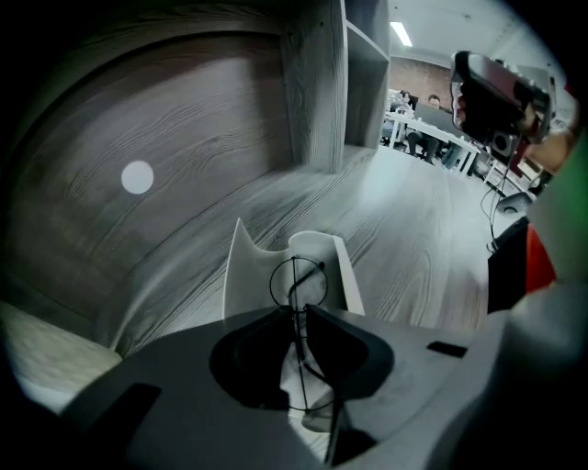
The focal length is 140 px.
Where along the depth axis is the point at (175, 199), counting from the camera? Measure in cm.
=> About 18.5 centimeters from the camera.
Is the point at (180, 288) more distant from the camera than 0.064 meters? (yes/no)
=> Yes.
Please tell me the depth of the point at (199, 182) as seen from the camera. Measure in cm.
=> Depth: 20.3 centimeters.
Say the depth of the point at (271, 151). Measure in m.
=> The depth is 0.272 meters.
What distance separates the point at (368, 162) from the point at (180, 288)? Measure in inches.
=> Around 17.9 inches, point to point.
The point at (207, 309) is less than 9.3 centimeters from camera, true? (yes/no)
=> No.
